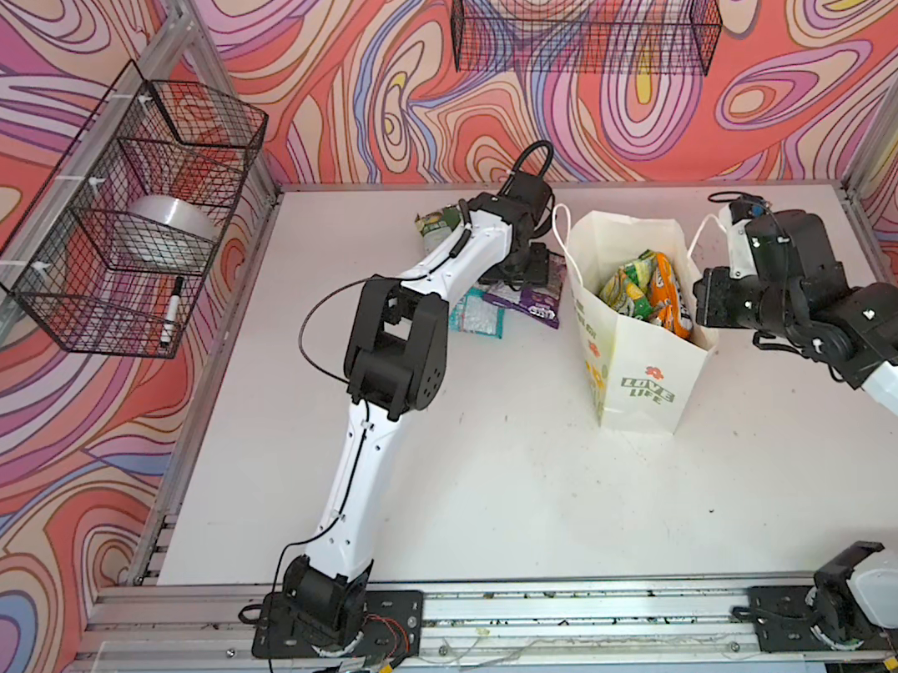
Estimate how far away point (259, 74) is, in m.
1.074
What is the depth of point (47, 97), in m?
0.703
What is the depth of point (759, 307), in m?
0.614
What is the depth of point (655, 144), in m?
1.215
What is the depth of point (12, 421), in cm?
65.8
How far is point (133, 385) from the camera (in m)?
0.854
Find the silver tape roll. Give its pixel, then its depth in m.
(175, 218), 0.748 m
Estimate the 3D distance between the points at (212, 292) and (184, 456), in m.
0.275
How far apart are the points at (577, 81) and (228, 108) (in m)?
0.574
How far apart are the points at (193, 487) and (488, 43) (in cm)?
81.9
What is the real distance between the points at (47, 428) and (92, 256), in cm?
20.1
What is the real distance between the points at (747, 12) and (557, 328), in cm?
61.0
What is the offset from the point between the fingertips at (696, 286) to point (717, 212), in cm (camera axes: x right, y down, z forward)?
0.9, -9.0, -5.9
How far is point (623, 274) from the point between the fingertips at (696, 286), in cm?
12.7
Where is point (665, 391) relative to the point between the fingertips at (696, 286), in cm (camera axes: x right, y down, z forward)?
-3.1, 14.1, 3.8
